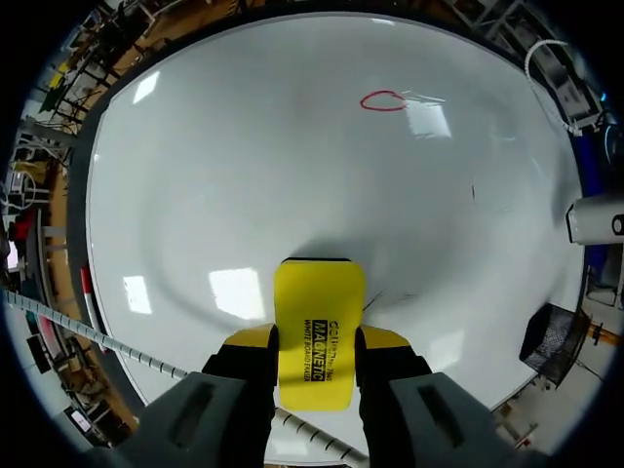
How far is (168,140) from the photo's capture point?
138 mm

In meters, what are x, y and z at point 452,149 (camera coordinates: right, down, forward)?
(0.115, -0.075, 0.134)

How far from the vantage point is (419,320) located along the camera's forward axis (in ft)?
0.464

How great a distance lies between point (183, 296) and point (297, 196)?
0.418 feet

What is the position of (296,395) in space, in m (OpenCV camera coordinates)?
(-0.012, 0.091, 0.094)

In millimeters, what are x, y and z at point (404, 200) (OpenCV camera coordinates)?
(63, -28, 137)

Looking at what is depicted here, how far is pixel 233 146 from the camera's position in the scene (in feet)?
0.451

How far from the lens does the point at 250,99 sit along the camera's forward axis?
0.444 ft

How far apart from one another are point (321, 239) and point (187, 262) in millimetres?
109

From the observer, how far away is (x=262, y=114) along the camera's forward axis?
13.6cm

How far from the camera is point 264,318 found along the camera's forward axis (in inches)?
5.62

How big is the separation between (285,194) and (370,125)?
8.3cm

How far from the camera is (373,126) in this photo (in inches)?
5.31

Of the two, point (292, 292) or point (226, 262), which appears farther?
point (226, 262)

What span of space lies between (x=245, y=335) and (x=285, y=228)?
0.253 ft

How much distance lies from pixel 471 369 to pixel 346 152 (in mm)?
255

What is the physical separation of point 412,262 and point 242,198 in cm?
13.3

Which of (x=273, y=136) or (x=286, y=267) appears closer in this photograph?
(x=286, y=267)

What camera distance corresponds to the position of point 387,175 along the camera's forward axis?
0.137 m

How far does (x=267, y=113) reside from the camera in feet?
0.446
